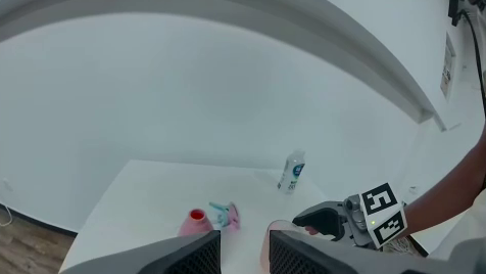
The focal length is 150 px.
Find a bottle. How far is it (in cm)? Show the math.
Pixel: (294, 164)
Edges: (283, 192), (299, 151)
Size in the image = √((299 − 283)² + (192 − 151)²) = 44 px
Actual size ≈ 16.4 cm
Distance from the camera = focal length × actual size ÷ size in the image = 150 × 16.4 ÷ 44 = 55.9 cm
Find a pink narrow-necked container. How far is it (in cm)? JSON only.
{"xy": [197, 223], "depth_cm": 20.9}
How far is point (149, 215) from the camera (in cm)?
34.5
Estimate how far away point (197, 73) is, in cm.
52.1
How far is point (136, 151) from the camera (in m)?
0.581
